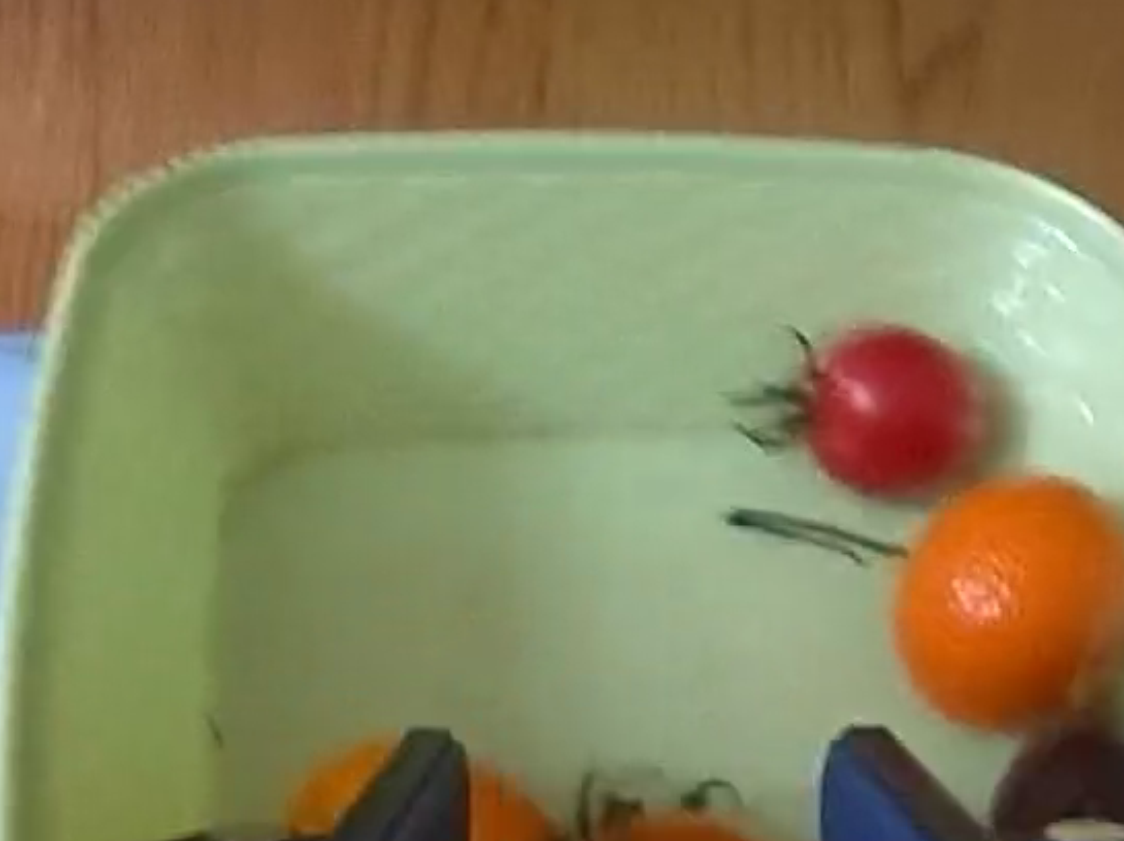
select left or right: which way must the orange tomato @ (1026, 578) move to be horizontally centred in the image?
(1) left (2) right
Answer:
(1) left
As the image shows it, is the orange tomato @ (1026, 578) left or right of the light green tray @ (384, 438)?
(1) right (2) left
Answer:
(1) right
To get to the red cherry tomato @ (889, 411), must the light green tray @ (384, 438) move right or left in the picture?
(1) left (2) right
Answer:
(2) right
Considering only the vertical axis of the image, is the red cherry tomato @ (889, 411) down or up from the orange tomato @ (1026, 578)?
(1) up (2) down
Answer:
(1) up
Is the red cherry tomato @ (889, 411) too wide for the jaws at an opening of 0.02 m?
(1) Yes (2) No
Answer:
(1) Yes
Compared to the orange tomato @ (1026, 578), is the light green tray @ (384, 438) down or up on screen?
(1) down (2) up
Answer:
(2) up
